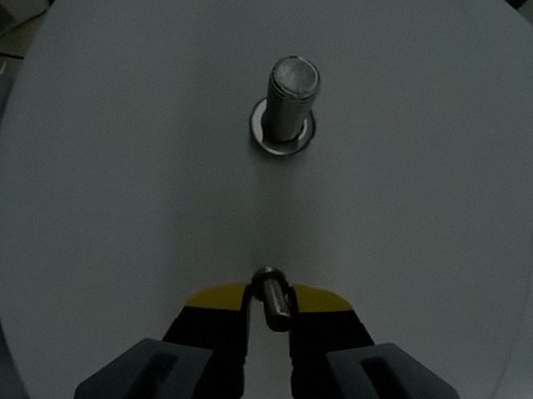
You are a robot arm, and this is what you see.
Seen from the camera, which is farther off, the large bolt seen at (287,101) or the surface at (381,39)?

the surface at (381,39)

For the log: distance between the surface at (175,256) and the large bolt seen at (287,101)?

4.1 in

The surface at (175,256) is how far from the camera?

5.3 in

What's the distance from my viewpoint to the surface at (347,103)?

5.8 in

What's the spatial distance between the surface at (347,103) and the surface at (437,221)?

4.1 in

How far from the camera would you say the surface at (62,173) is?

5.3 in

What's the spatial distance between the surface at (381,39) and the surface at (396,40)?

0.7 in

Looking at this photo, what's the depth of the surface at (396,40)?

6.2 in

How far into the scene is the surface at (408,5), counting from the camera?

6.4 in

